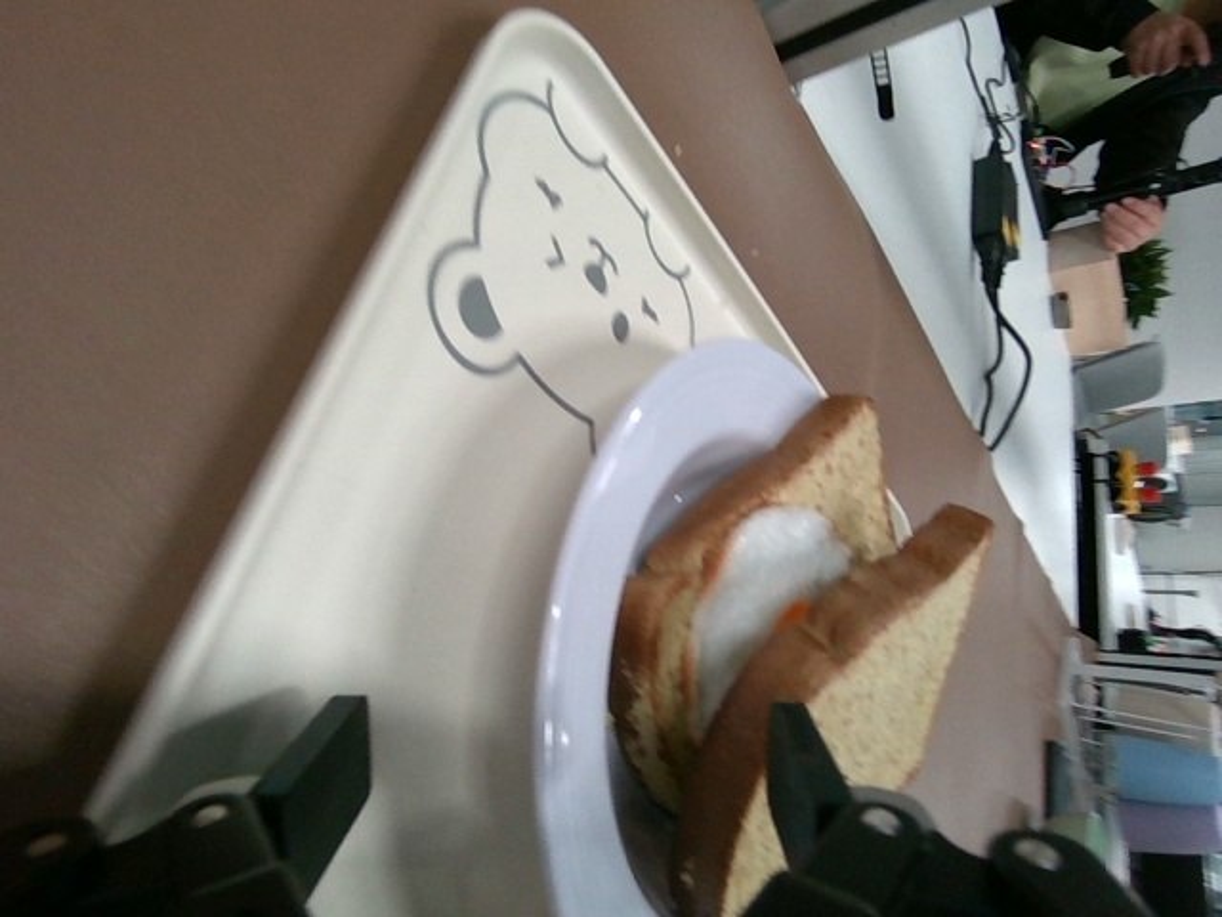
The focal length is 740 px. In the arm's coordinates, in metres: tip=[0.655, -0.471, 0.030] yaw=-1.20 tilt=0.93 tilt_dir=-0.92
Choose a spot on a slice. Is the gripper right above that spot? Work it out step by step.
Slice: pixel (867, 658)
Spot straight below the gripper: (570, 746)
Gap right in the image ≈ 0.096 m
Gap up in the image ≈ 0.011 m
Image right, in the arm's axes = (cos(yaw), sin(yaw)) = (cos(-1.20), sin(-1.20)) = (0.362, -0.932)
Image up, in the arm's axes = (-sin(yaw), cos(yaw)) = (0.932, 0.362)
Move = gap right × image right + gap up × image up = 0.096 × (0.362, -0.932) + 0.011 × (0.932, 0.362) = (0.045, -0.085) m
New position = tip + move = (0.655, -0.471) + (0.045, -0.085) = (0.700, -0.556) m
Distance to move = √(0.045² + (-0.085)²) = 0.096 m
Lined up (within 0.02 m)? 0.096 ≥ 0.02, so no
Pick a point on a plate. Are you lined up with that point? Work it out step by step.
Plate: pixel (728, 400)
Spot straight below the gripper: (570, 746)
Gap right in the image ≈ 0.082 m
Gap up in the image ≈ 0.093 m
Image right, in the arm's axes = (cos(yaw), sin(yaw)) = (cos(-1.20), sin(-1.20)) = (0.362, -0.932)
Image up, in the arm's axes = (-sin(yaw), cos(yaw)) = (0.932, 0.362)
Move = gap right × image right + gap up × image up = 0.082 × (0.362, -0.932) + 0.093 × (0.932, 0.362) = (0.116, -0.043) m
New position = tip + move = (0.655, -0.471) + (0.116, -0.043) = (0.771, -0.514) m
Distance to move = √(0.116² + (-0.043)²) = 0.124 m
Lined up (within 0.02 m)? 0.124 ≥ 0.02, so no
